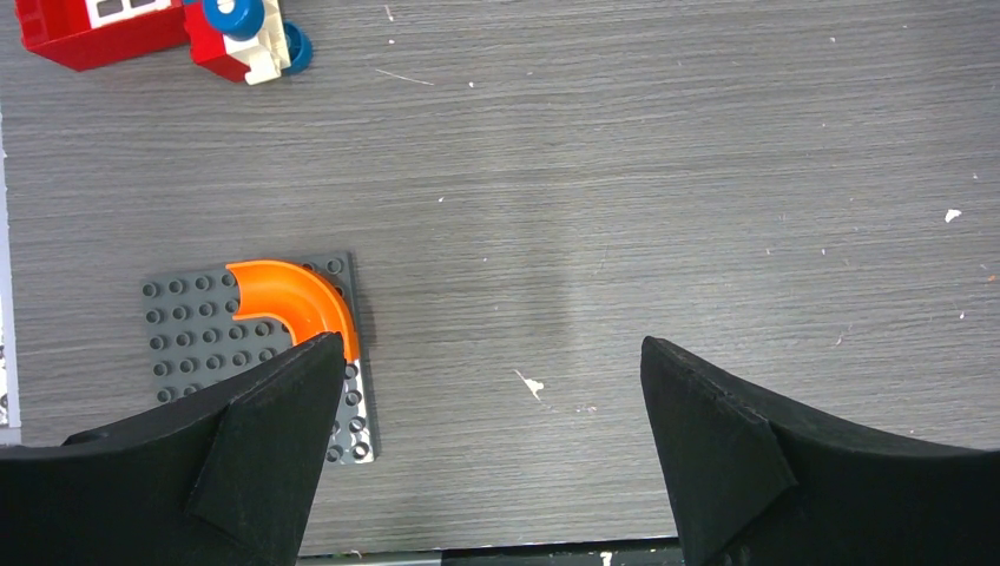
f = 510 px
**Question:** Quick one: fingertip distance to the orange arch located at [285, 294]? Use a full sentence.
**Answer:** The distance from the fingertips to the orange arch located at [285, 294] is 183 mm.

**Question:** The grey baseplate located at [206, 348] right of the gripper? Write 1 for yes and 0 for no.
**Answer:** 0

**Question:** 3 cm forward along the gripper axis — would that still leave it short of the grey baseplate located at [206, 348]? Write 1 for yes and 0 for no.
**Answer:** 1

